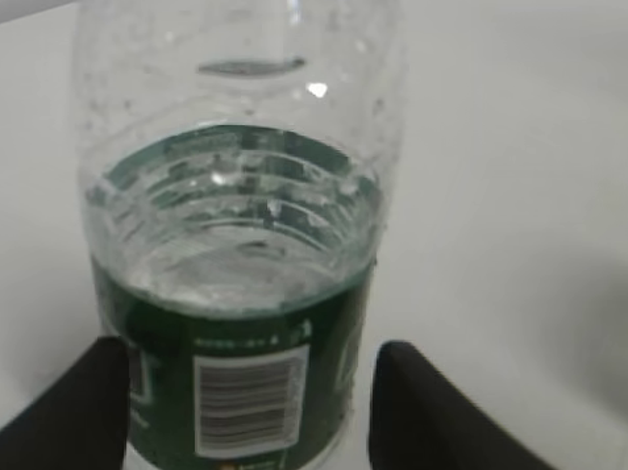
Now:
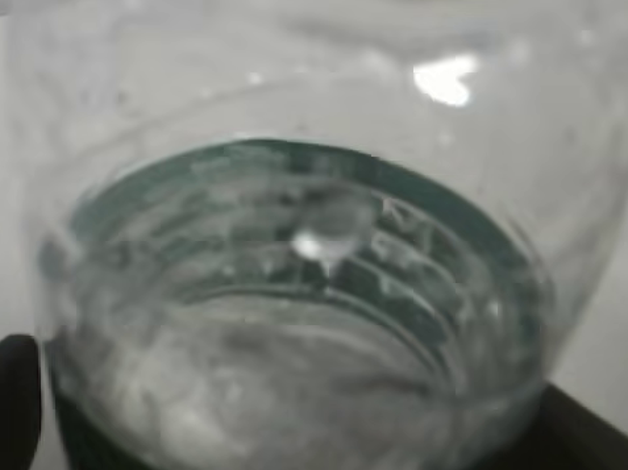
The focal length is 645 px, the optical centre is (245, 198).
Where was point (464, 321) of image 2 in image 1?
moved
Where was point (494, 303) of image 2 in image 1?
moved
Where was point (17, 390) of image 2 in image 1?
on the gripper
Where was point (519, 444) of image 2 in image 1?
on the gripper
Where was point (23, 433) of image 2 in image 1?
on the gripper
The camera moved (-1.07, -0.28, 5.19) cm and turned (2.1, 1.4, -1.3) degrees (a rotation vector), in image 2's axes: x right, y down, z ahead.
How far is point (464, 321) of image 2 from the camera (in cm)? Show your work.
Same point in image 1: it moved, so can't triangulate
Depth ≈ 18.8 cm
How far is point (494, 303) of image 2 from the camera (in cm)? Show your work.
Same point in image 1: it moved, so can't triangulate
Depth ≈ 19.5 cm
